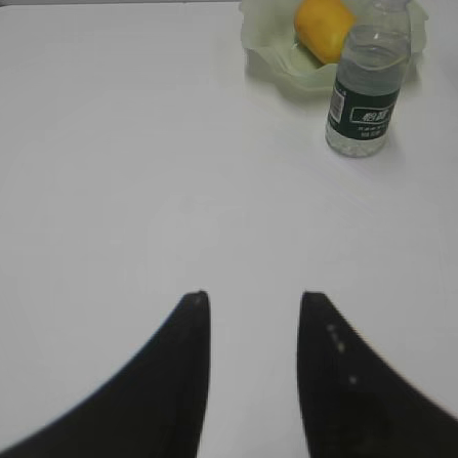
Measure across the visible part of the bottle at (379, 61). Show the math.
Physical size: about 5.5 cm
Opposite edges: (342, 50), (406, 69)
Size in pixels = sqrt((406 - 342)^2 + (69 - 50)^2) = 67 px
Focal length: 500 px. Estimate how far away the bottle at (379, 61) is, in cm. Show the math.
Distance = focal length * physical size / size in pixels = 500 * 5.5 / 67 = 41.0 cm
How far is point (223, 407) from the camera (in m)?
0.329
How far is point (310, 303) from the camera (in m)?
0.111
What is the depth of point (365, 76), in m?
0.419
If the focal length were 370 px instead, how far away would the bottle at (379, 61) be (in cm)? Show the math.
Distance = focal length * physical size / size in pixels = 370 * 5.5 / 67 = 30.4 cm
